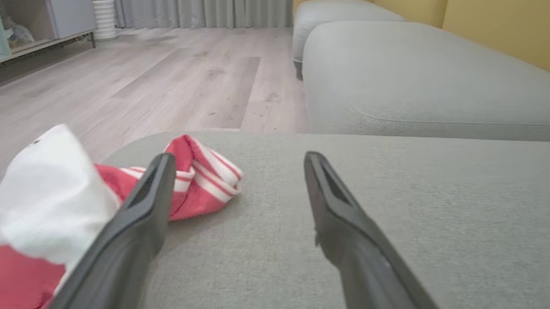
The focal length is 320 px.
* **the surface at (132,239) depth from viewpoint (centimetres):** 6.9
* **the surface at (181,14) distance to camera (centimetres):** 350.4
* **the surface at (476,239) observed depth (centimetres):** 27.5
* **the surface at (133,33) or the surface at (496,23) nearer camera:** surface at (496,23)
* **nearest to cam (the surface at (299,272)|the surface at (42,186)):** surface at (42,186)
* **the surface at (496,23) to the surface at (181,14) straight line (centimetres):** 320.2
